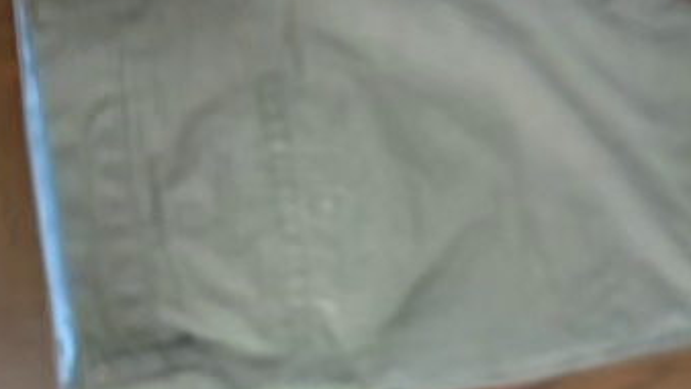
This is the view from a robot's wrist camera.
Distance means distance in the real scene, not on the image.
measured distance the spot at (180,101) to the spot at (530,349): 26.7 centimeters
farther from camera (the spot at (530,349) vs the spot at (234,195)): the spot at (530,349)
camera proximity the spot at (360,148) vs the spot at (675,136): the spot at (360,148)
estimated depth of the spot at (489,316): 41.8 centimeters
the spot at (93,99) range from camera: 33.0 centimeters
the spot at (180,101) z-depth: 34.5 centimeters
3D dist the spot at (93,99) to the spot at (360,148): 14.6 centimeters
